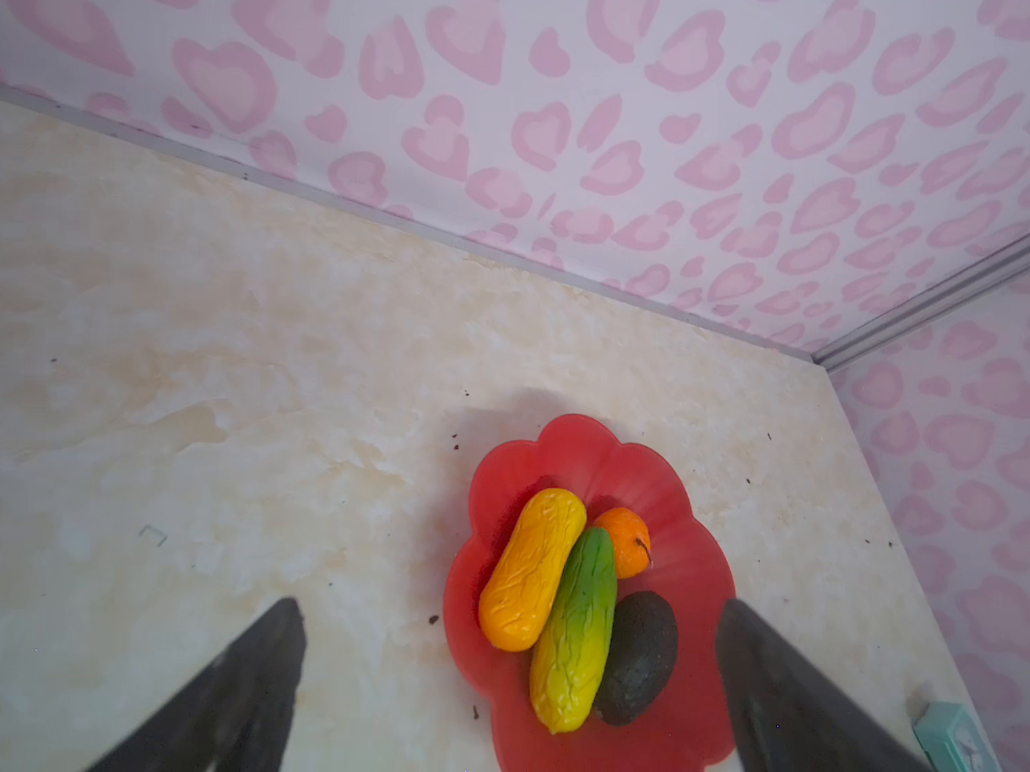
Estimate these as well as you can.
Assess: is the yellow-orange gourd at pixel (516, 601) narrow enough for a finger spread of 10 centimetres?
[A] Yes [B] No
A
Taking the small teal box at pixel (953, 745) as the reference, is the yellow-orange gourd at pixel (516, 601) closer or farther from the camera's point of view?
[A] farther [B] closer
B
Horizontal direction for moving the yellow-orange gourd at pixel (516, 601) to the small teal box at pixel (953, 745)? (left/right)
[A] left [B] right
B
Which way, left or right, should the dark avocado at pixel (641, 649) be dragged across the image to reach the small teal box at pixel (953, 745)?
[A] right [B] left
A
From what you can see on screen, is the yellow-orange gourd at pixel (516, 601) up or down from the small teal box at pixel (953, 745)?
[A] up [B] down
A
